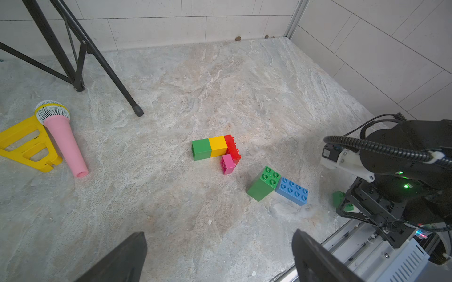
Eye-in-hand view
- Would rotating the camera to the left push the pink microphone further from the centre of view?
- No.
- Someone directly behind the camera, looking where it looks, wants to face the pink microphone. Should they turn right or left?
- Left.
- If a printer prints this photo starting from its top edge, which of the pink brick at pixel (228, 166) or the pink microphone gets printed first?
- The pink microphone.
